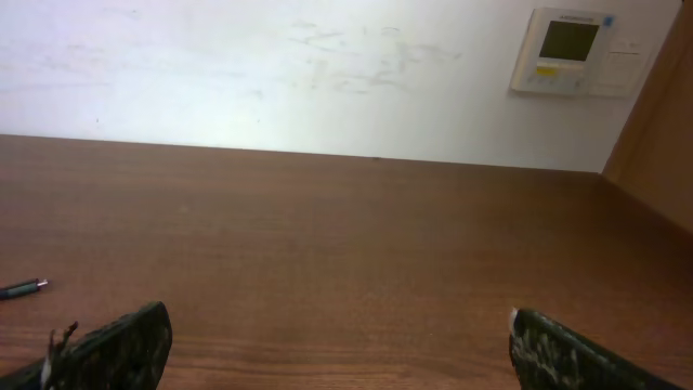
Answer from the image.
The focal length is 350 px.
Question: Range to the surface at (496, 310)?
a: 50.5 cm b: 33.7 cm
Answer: b

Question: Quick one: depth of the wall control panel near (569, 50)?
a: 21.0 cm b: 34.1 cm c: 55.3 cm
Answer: c

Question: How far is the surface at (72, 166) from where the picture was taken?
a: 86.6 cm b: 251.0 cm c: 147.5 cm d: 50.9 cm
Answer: d

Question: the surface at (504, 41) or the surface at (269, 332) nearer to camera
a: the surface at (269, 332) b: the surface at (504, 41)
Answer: a

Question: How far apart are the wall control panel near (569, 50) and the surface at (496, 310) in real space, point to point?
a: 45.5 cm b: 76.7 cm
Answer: a

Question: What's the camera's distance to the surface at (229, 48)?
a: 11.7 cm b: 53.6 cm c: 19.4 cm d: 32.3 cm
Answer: b

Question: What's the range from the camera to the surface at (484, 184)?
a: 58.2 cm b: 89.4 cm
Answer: a

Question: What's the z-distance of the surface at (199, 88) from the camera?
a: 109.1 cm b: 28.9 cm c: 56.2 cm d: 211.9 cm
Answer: c

